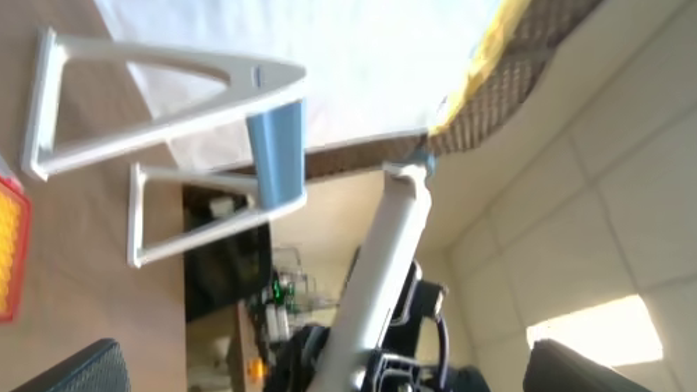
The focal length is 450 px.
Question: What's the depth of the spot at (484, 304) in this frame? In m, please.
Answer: 3.90 metres.

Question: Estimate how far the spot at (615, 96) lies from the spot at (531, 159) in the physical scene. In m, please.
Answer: 0.70 metres.

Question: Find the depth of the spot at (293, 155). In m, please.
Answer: 0.58 metres.

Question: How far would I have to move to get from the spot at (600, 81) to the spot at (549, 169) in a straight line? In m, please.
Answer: 0.73 metres.

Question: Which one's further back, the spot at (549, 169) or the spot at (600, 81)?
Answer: The spot at (549, 169).

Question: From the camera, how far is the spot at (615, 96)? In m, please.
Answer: 2.45 metres.

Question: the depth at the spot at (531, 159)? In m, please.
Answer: 3.06 metres.

